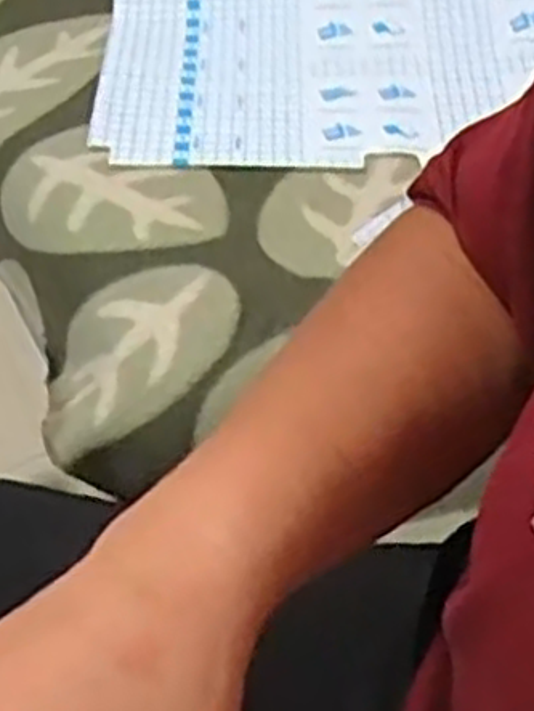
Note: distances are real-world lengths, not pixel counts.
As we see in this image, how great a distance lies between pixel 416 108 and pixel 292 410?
531 millimetres

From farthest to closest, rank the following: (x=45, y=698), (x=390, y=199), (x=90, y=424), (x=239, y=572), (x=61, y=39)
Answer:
1. (x=61, y=39)
2. (x=390, y=199)
3. (x=90, y=424)
4. (x=239, y=572)
5. (x=45, y=698)

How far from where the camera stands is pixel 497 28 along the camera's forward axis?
83.2cm

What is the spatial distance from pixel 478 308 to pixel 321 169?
41.6cm

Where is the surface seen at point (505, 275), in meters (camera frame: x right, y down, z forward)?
(0.071, -0.024, 0.326)

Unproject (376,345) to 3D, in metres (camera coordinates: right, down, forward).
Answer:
(0.032, -0.003, 0.323)

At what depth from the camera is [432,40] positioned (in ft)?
2.700

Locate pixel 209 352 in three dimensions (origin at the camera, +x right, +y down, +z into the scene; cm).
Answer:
(-3.5, -0.2, 65.3)

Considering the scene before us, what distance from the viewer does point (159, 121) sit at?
77.2 centimetres

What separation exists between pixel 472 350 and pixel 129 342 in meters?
0.362

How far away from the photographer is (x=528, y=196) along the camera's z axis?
30.9 centimetres

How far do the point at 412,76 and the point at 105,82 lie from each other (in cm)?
23.3

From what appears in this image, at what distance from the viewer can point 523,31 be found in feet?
2.712

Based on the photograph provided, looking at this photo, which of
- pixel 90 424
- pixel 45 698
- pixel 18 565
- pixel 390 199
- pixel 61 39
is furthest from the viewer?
pixel 61 39

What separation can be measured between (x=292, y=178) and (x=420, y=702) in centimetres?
39.3

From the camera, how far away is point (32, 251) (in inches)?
28.48

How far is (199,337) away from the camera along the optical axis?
65.5 centimetres

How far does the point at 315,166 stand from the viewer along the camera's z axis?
2.434 ft

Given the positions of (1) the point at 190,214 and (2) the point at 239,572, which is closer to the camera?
(2) the point at 239,572

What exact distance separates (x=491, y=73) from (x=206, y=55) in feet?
0.716

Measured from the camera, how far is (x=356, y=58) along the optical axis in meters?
0.819

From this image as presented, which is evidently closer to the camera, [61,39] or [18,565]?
[18,565]

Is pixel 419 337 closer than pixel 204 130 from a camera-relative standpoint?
Yes
